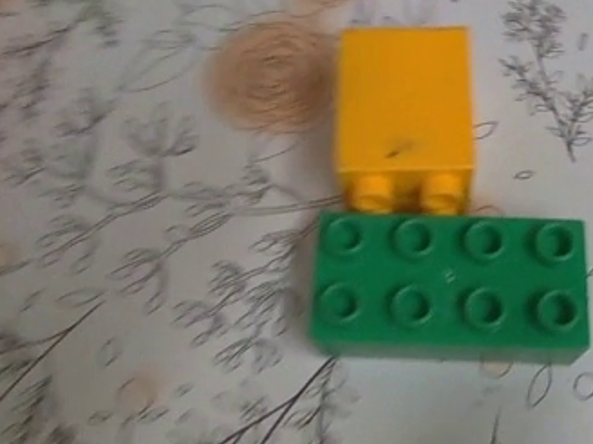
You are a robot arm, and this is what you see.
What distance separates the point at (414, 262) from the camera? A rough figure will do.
16 cm
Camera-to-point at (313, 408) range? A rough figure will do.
17 cm
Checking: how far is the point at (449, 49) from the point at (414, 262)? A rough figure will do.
5 cm
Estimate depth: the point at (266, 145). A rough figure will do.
20 cm
